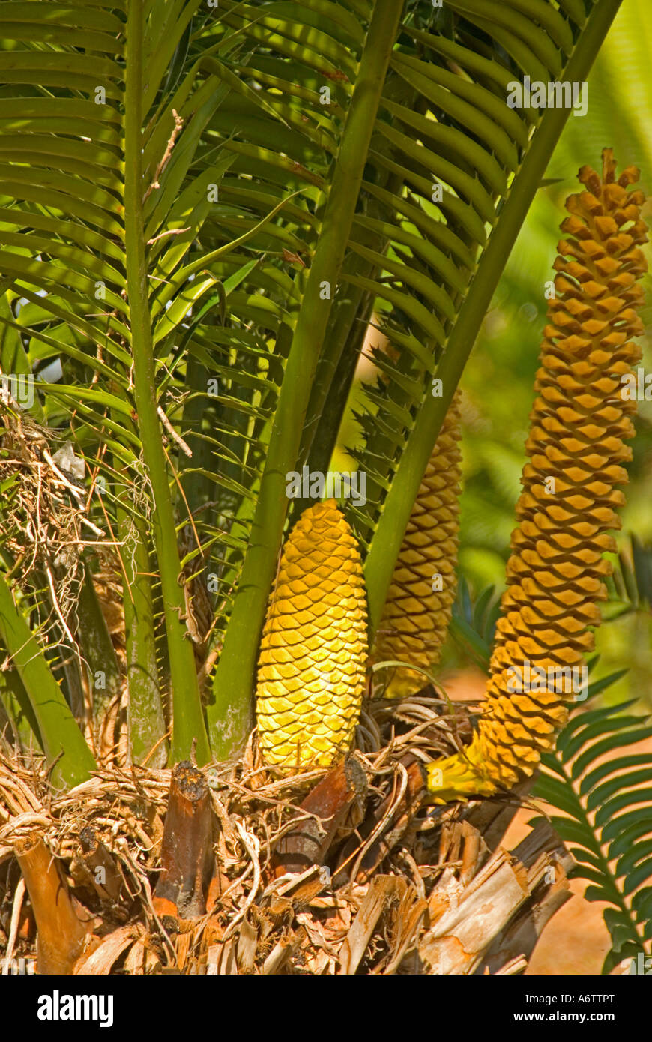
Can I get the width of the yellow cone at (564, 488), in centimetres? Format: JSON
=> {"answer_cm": 7.5}
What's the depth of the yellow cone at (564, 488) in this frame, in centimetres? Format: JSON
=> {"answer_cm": 93.4}
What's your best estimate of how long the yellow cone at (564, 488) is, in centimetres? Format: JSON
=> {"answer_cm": 47.0}
